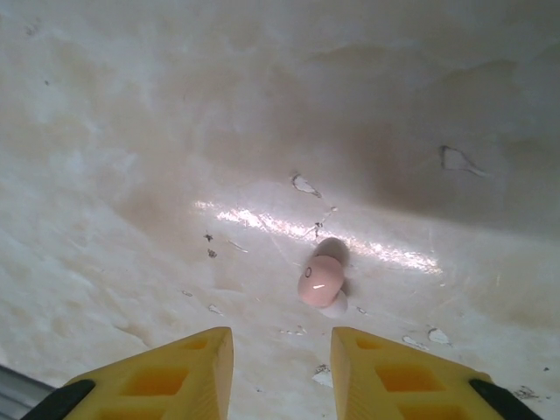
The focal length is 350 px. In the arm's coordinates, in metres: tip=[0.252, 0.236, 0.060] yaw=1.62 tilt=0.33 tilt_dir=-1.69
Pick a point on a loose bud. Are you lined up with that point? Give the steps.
Loose bud: pixel (321, 282)
Where the gripper would land: (316, 267)
Error right in the image ≈ 0.003 m
Error up in the image ≈ -0.005 m
Image right, in the arm's axes = (cos(yaw), sin(yaw)) = (cos(1.62), sin(1.62)) = (-0.049, 0.999)
Image up, in the arm's axes = (-sin(yaw), cos(yaw)) = (-0.999, -0.049)
Move = error right × image right + error up × image up = 0.003 × (-0.049, 0.999) + (-0.005) × (-0.999, -0.049) = (0.005, 0.003) m
Target = tip + move = (0.252, 0.236) + (0.005, 0.003) = (0.257, 0.239) m
Distance to move = √(0.005² + 0.003²) = 0.006 m
Lined up (within 0.02 m)? 0.006 < 0.02, so yes
